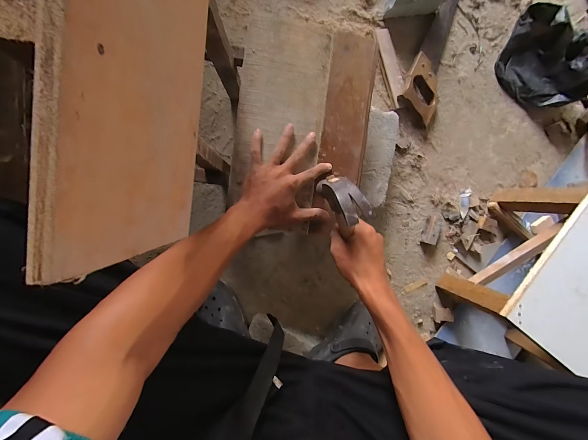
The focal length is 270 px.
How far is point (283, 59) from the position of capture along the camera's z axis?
45.4 cm

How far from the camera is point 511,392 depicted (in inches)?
13.60

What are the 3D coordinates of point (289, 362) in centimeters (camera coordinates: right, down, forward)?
(-0.6, 21.0, 39.6)

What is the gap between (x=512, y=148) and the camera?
2.174 feet

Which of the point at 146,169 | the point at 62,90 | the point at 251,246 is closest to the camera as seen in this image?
the point at 62,90

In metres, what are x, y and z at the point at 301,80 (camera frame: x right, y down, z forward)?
(0.012, -0.236, 0.460)

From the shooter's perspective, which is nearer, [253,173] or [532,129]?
[253,173]

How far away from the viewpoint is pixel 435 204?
2.164 feet

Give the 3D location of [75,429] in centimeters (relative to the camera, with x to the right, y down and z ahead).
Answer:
(-13.0, 12.5, 16.2)

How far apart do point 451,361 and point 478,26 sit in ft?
2.47

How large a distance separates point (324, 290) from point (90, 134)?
581 mm

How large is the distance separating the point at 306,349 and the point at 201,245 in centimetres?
37.9

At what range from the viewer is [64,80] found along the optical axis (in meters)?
0.11

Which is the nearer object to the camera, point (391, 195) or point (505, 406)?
point (505, 406)

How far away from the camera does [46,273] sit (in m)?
0.11

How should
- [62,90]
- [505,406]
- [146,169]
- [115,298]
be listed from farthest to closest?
[505,406], [115,298], [146,169], [62,90]

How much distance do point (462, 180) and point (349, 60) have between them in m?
0.41

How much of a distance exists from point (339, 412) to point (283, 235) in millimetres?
359

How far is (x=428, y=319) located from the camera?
0.68 metres

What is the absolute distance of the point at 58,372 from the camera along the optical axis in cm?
18.6

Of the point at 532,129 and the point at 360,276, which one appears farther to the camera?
the point at 532,129

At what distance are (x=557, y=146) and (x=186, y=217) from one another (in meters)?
0.90

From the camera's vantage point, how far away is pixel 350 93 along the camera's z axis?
47.1 centimetres
